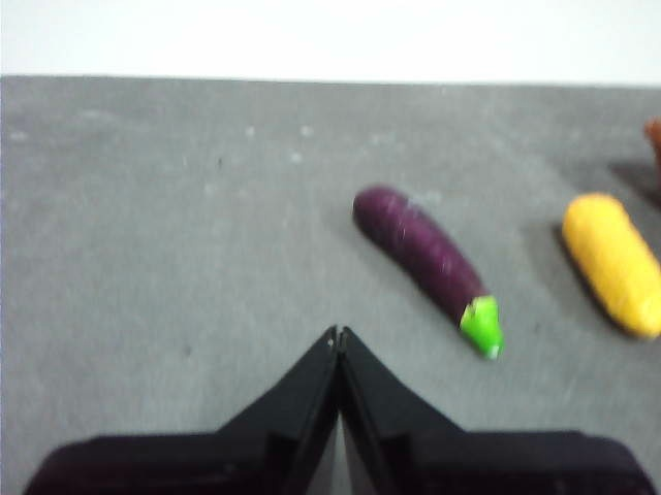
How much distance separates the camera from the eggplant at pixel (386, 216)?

348mm

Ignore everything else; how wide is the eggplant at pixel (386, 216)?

37mm

